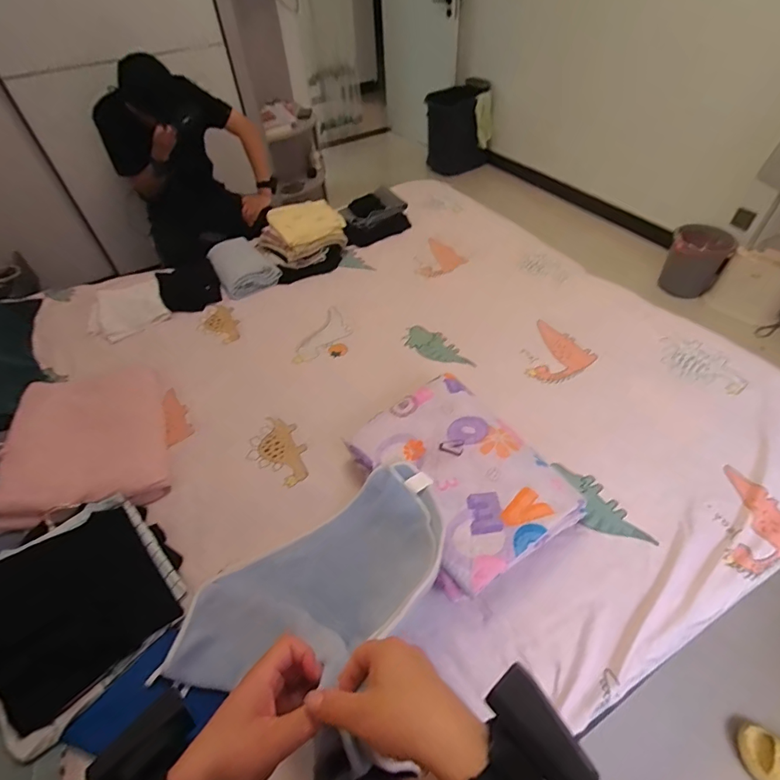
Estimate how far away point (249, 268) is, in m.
1.606
